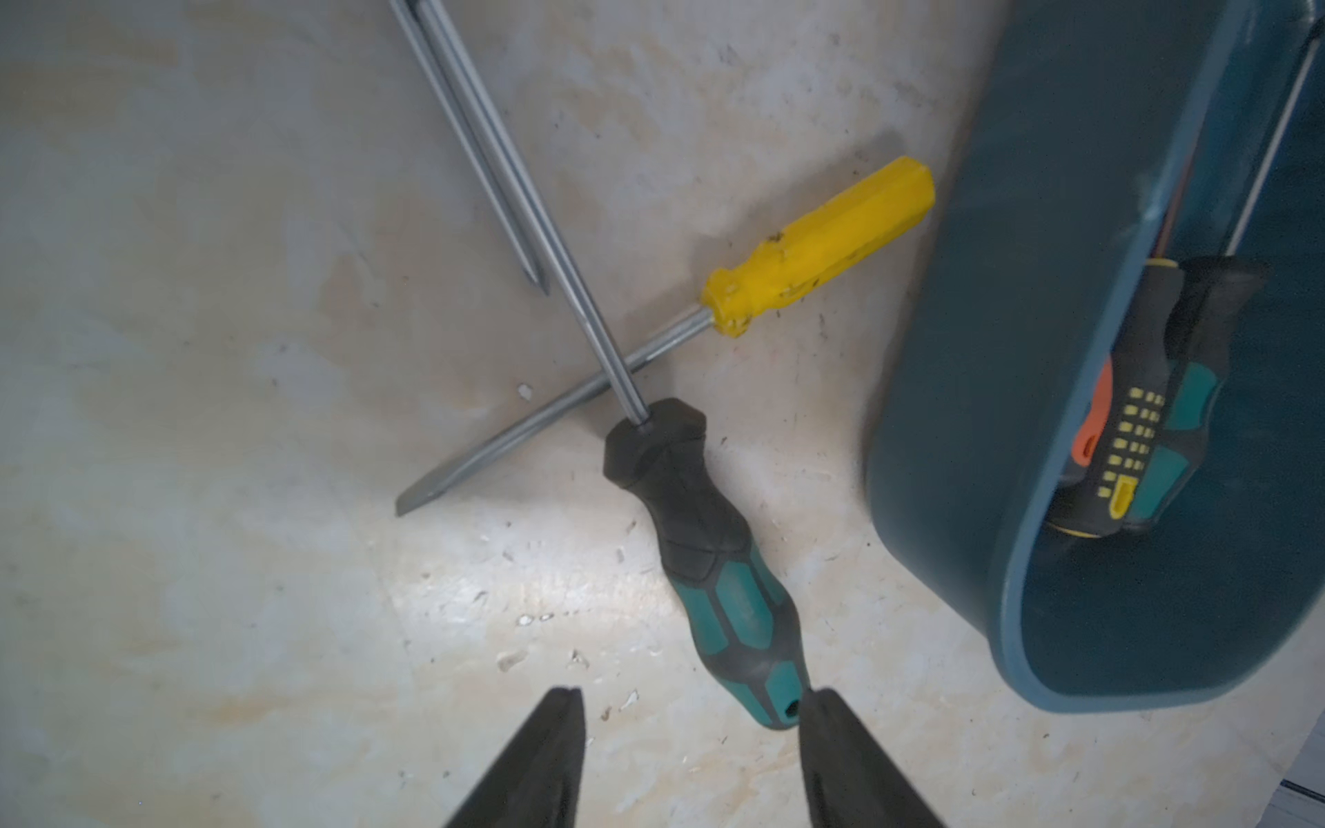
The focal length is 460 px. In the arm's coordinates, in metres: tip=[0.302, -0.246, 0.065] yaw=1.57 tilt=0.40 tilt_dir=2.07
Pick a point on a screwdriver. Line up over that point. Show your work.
Screwdriver: pixel (1225, 280)
Where the gripper would land: (617, 566)
Offset right in the picture ≈ 0.213 m
Offset up in the picture ≈ 0.079 m
Picture right, in the arm's axes = (cos(yaw), sin(yaw)) = (cos(1.57), sin(1.57)) = (0.001, 1.000)
Picture up, in the arm's axes = (-sin(yaw), cos(yaw)) = (-1.000, 0.001)
Move = offset right × picture right + offset up × picture up = 0.213 × (0.001, 1.000) + 0.079 × (-1.000, 0.001) = (-0.079, 0.213) m
Goal = tip + move = (0.302, -0.246) + (-0.079, 0.213) = (0.223, -0.033) m
Distance to move = √((-0.079)² + 0.213²) = 0.227 m
Lined up to begin with (within 0.02 m)? 0.227 ≥ 0.02, so no
